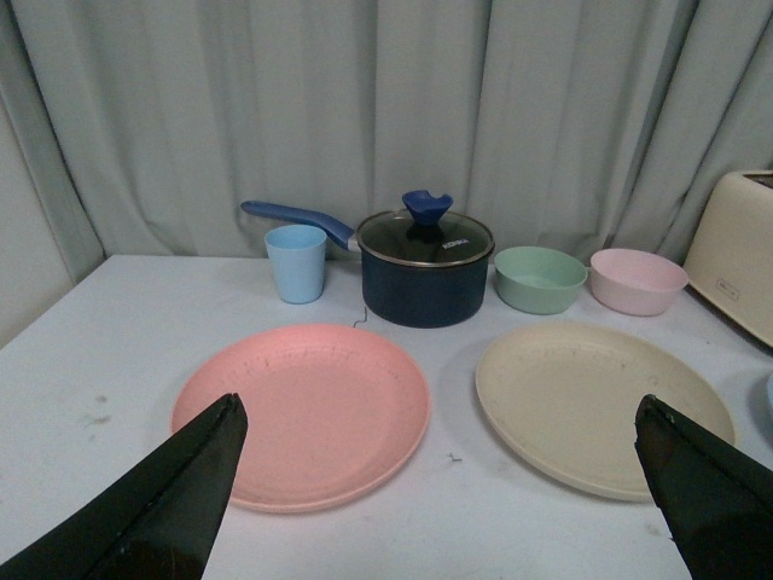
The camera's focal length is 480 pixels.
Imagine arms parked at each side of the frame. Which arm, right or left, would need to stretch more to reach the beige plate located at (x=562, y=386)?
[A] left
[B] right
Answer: [A] left
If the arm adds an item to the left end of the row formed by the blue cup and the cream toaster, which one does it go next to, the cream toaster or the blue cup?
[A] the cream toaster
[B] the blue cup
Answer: [B] the blue cup
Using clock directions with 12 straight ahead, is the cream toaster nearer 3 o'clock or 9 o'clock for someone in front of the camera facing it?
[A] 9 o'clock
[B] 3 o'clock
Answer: [A] 9 o'clock
